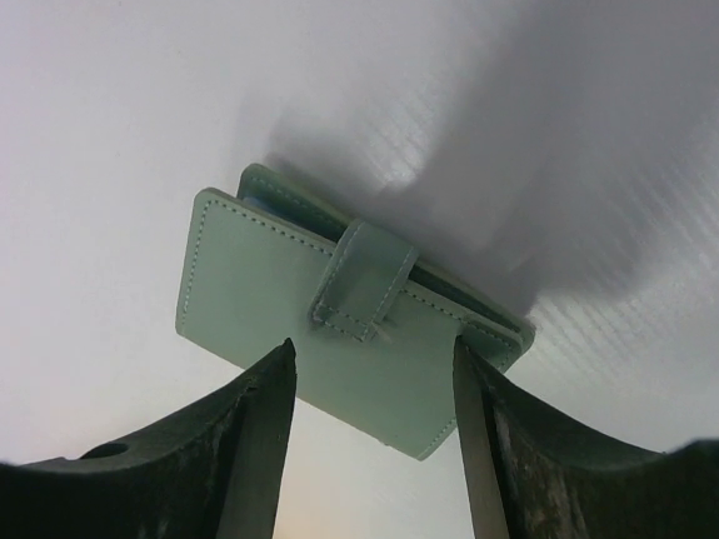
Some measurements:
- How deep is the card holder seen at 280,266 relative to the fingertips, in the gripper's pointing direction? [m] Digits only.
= 0.020
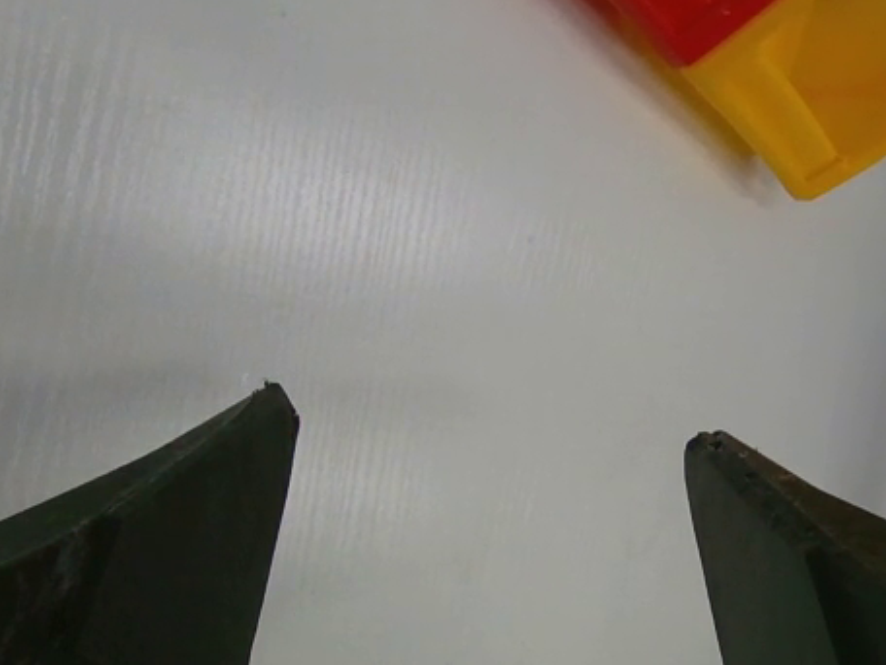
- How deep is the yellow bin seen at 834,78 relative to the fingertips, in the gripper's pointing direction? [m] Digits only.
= 0.267
